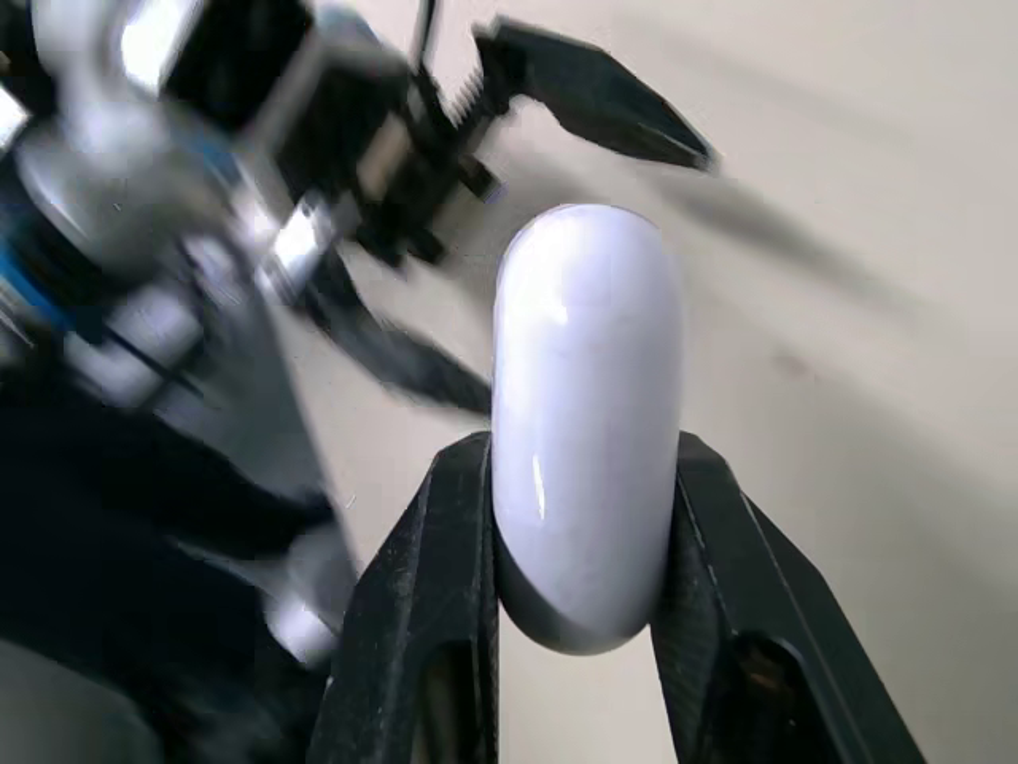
**Question:** Okay, and how long is the white earbud case at pixel [584, 424]?
[A] 5.0 cm [B] 2.4 cm
**Answer:** A

**Question:** Set the gripper width for the white earbud case at pixel [584, 424]: how wide is it?
[A] 1.0 cm [B] 2.1 cm
**Answer:** B

**Question:** From this vantage point, how far off is the white earbud case at pixel [584, 424]?
[A] 6.4 cm [B] 13.3 cm
**Answer:** A

